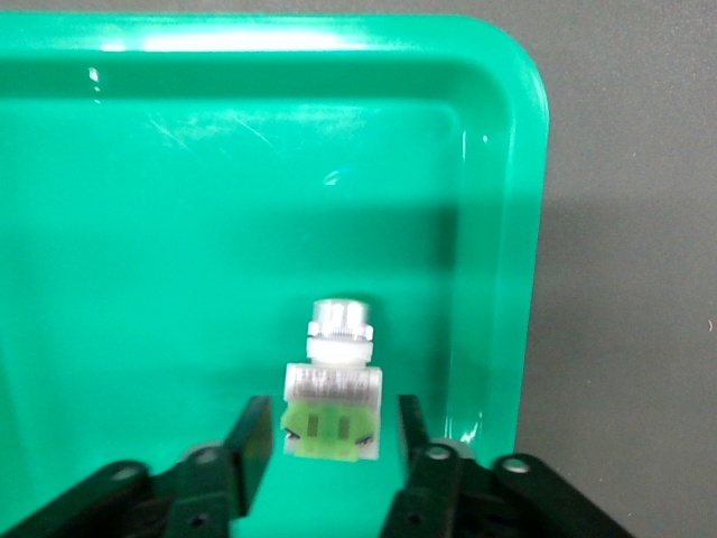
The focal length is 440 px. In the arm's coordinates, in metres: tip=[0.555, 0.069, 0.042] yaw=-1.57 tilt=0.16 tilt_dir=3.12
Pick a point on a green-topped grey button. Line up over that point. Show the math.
Green-topped grey button: at (332, 392)
Going straight down, the gripper lands at: (336, 418)
Error right in the image ≈ -0.002 m
Error up in the image ≈ 0.010 m
Image right, in the arm's axes = (cos(yaw), sin(yaw)) = (cos(-1.57), sin(-1.57)) = (0.001, -1.000)
Image up, in the arm's axes = (-sin(yaw), cos(yaw)) = (1.000, 0.001)
Move = error right * image right + error up * image up = -0.002 * (0.001, -1.000) + 0.010 * (1.000, 0.001) = (0.010, 0.002) m
Target = tip + move = (0.555, 0.069) + (0.010, 0.002) = (0.565, 0.071) m
Length of the move = sqrt(0.010^2 + 0.002^2) = 0.010 m
Lined up before moving (within 0.02 m)? 0.010 < 0.02, so yes
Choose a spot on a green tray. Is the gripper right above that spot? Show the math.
Green tray: at (492, 147)
Going straight down, the gripper lands at: (336, 418)
Error right in the image ≈ 0.061 m
Error up in the image ≈ 0.106 m
Image right, in the arm's axes = (cos(yaw), sin(yaw)) = (cos(-1.57), sin(-1.57)) = (0.001, -1.000)
Image up, in the arm's axes = (-sin(yaw), cos(yaw)) = (1.000, 0.001)
Move = error right * image right + error up * image up = 0.061 * (0.001, -1.000) + 0.106 * (1.000, 0.001) = (0.106, -0.061) m
Target = tip + move = (0.555, 0.069) + (0.106, -0.061) = (0.661, 0.008) m
Length of the move = sqrt(0.106^2 + (-0.061)^2) = 0.122 m
Lined up (within 0.02 m)? 0.122 >= 0.02, so no
